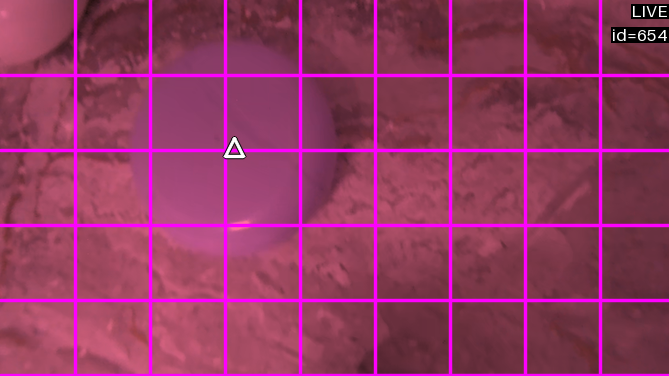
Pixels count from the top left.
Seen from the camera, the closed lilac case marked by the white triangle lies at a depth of 90 mm.
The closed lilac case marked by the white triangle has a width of 48 mm.
